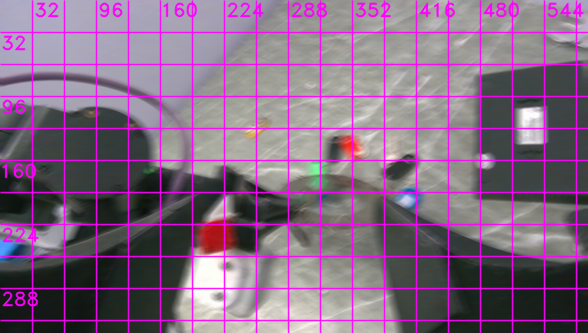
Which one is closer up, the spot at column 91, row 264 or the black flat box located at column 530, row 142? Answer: I'd say the spot at column 91, row 264.
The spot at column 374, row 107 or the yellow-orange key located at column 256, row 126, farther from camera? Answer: Farther: the yellow-orange key located at column 256, row 126
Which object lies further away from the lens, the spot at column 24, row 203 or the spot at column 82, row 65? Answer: Farther: the spot at column 82, row 65
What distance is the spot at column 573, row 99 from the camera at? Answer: I'd say 12.3 inches.
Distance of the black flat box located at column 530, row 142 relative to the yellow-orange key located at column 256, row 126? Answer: Looks like 17.1 inches.
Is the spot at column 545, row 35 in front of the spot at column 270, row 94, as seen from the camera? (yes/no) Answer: Yes
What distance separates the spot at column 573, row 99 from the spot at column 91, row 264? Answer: Close to 16.7 inches.
